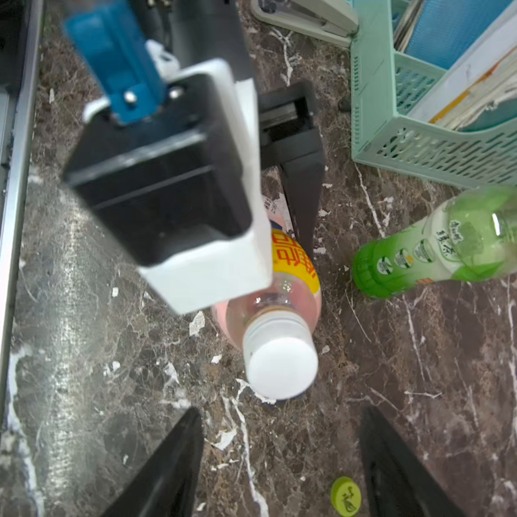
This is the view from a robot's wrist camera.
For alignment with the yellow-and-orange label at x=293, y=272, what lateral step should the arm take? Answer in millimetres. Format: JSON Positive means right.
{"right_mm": 5}
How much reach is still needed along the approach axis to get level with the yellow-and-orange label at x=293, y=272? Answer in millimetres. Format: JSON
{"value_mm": 67}
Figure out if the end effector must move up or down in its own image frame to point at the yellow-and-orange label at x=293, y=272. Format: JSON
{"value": "up"}
